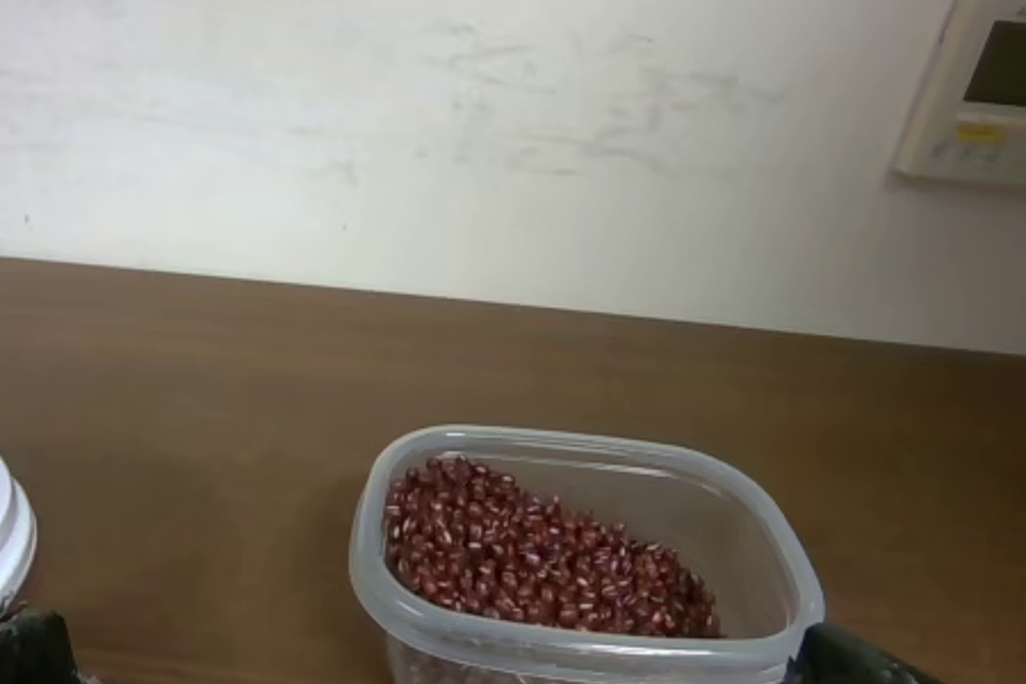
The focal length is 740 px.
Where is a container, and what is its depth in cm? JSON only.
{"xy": [530, 682], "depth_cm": 24.3}
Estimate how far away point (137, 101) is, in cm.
56.4
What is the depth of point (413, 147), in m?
0.575
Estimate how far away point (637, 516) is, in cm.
32.5
